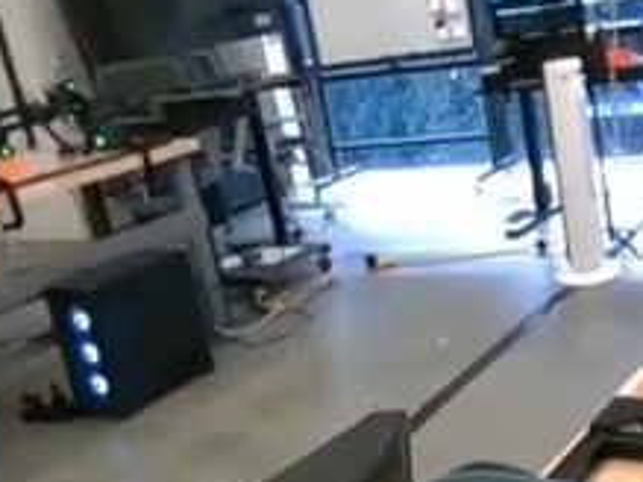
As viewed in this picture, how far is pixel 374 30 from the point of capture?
17.303 feet

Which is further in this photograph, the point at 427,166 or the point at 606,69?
the point at 427,166

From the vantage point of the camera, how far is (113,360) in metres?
3.221

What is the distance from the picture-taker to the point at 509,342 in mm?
3141

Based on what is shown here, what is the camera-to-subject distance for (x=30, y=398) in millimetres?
3471

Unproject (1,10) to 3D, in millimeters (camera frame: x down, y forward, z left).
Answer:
(-948, 4349, 1282)

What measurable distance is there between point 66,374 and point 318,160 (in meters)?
2.406

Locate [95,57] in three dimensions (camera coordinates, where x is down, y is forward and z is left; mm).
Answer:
(-782, 4420, 932)

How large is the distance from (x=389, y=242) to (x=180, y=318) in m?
1.339

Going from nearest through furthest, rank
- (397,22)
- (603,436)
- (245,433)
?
(603,436) < (245,433) < (397,22)

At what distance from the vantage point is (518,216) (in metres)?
4.427

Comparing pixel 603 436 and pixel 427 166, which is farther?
pixel 427 166

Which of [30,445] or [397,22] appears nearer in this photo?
[30,445]

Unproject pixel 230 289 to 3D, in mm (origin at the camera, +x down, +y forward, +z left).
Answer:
(205, 4124, 355)

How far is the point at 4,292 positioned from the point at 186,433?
0.692 metres

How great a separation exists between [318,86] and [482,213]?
1396 millimetres

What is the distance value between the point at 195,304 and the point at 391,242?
127.1 cm

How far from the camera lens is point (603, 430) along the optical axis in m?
0.799

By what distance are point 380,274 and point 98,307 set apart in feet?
4.516

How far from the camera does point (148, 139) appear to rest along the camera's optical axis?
3.781 meters

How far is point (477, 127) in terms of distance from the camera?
16.704 feet

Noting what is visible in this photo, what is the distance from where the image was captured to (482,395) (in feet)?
9.095

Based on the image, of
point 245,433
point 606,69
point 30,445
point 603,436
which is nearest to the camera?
point 603,436
